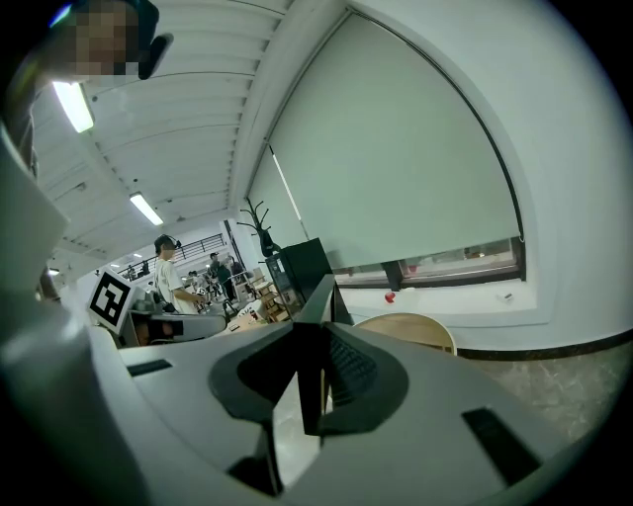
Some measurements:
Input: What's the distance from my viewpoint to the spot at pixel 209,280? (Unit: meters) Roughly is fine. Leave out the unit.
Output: 4.83
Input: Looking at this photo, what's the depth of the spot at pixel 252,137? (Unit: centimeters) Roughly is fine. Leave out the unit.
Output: 168
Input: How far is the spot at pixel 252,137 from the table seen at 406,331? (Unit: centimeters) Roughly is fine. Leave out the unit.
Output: 263
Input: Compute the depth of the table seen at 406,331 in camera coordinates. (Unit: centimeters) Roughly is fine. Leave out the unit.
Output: 74
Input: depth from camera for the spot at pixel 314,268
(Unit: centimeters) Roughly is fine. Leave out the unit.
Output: 121
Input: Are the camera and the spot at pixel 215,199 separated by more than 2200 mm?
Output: yes
